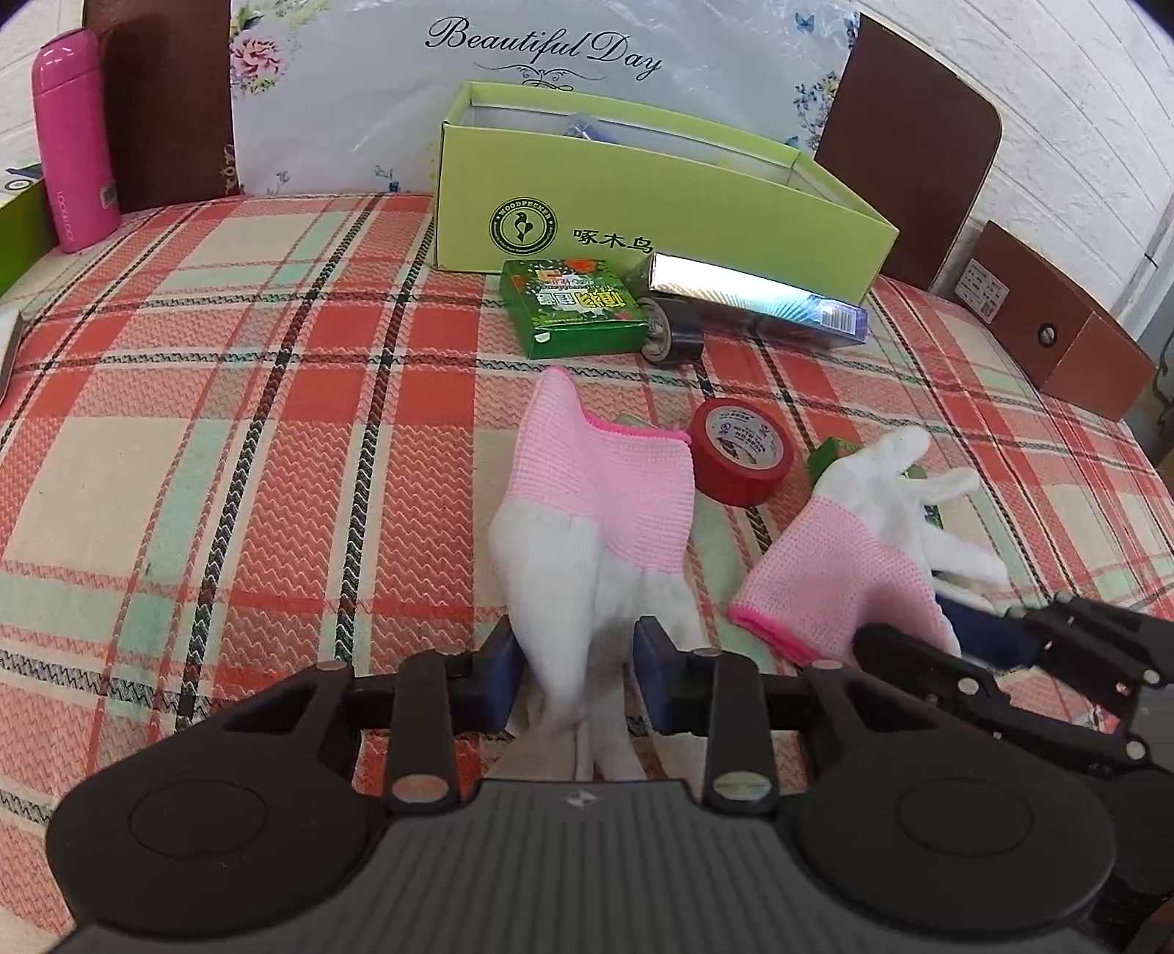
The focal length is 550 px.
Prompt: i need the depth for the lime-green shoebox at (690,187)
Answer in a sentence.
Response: The camera is separated from the lime-green shoebox at (690,187) by 25.1cm.

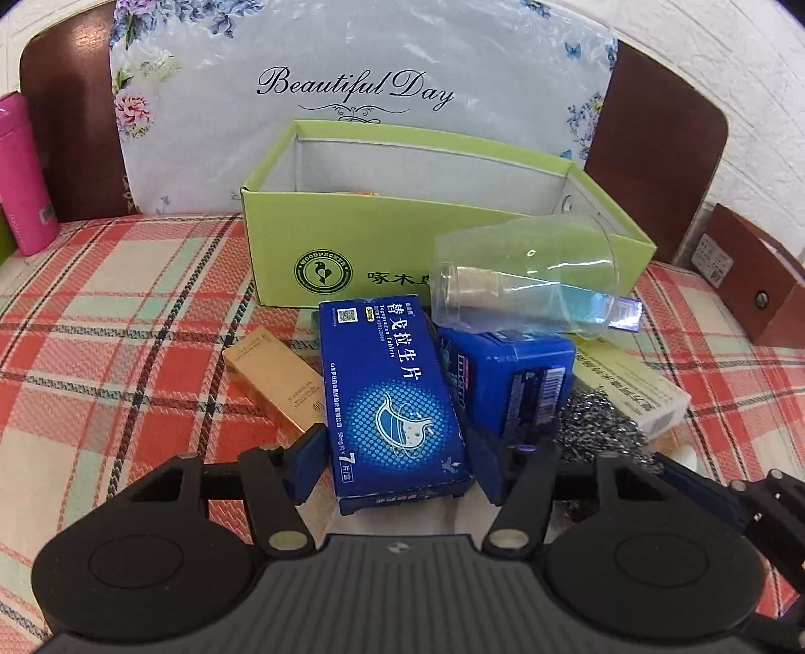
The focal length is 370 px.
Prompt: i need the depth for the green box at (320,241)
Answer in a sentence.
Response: The camera is separated from the green box at (320,241) by 20.8cm.

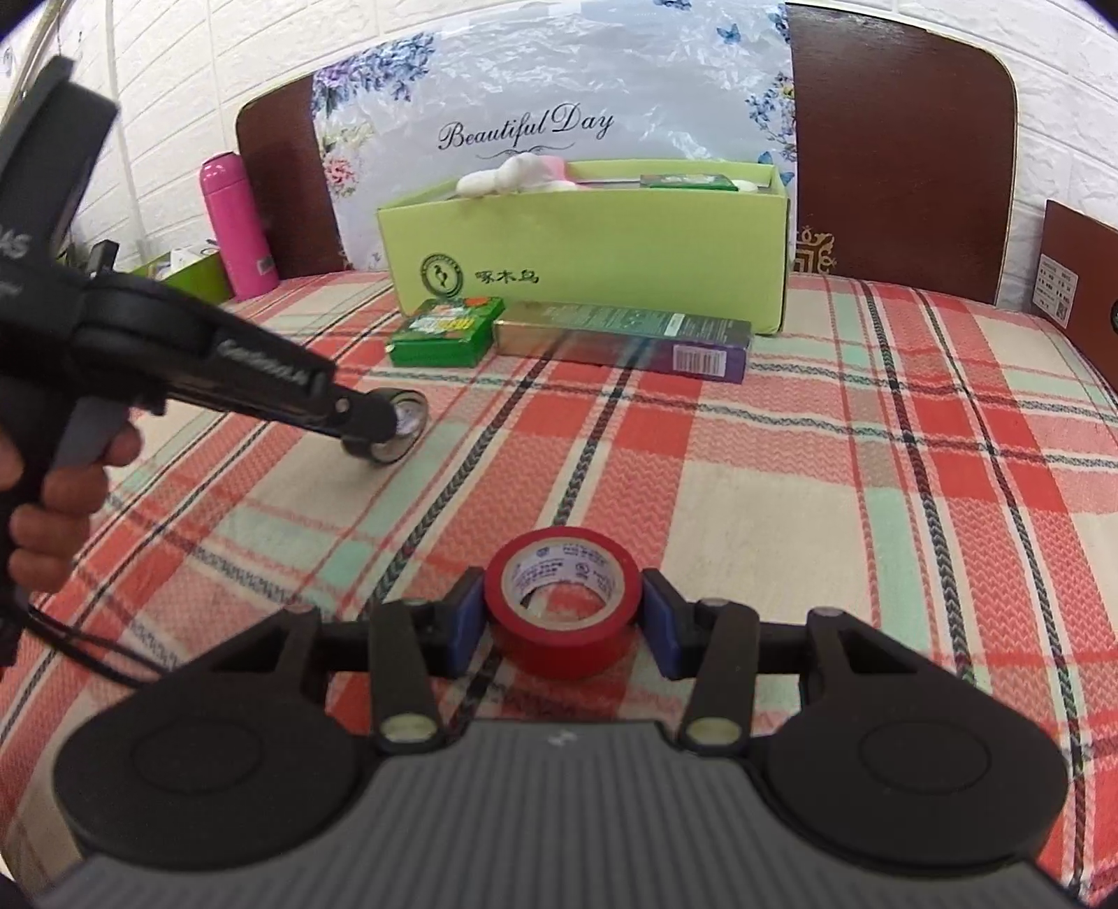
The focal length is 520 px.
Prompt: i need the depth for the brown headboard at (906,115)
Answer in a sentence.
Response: The camera is separated from the brown headboard at (906,115) by 28.2cm.

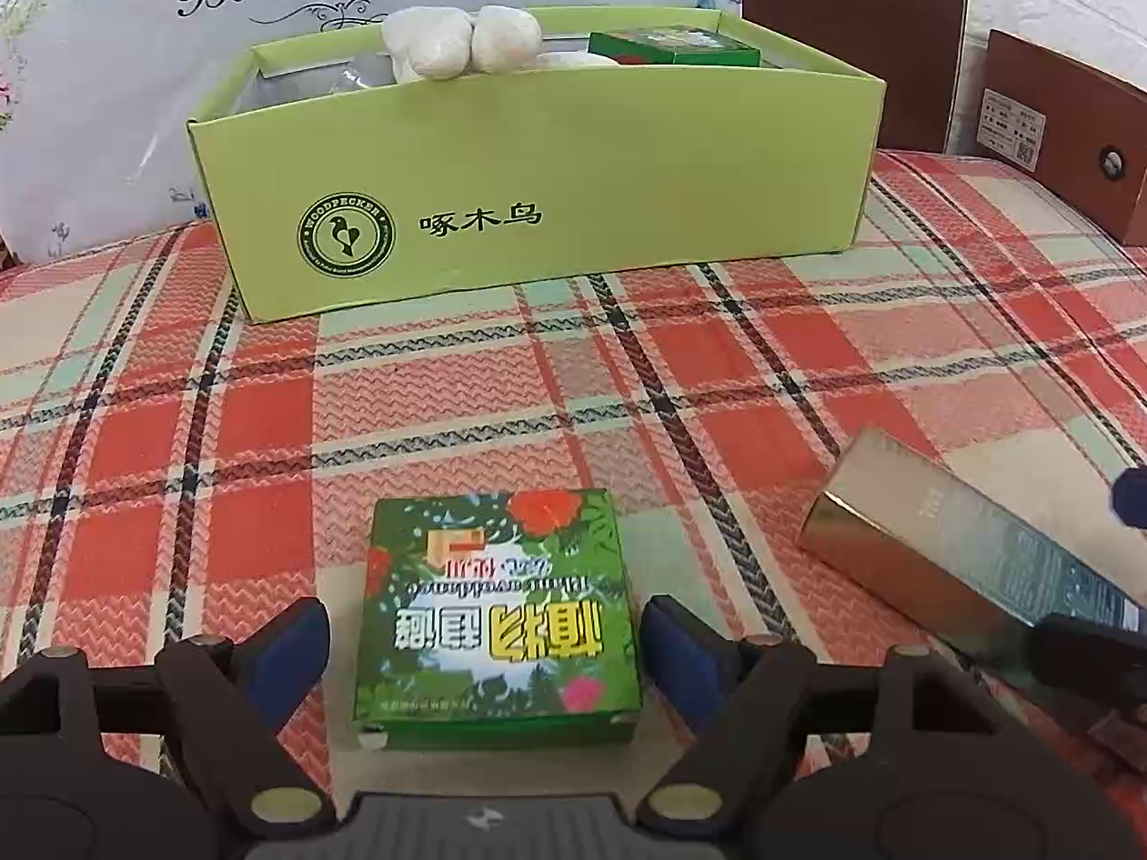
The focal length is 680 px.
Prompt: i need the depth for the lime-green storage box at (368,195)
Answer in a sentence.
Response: The camera is separated from the lime-green storage box at (368,195) by 22.8cm.

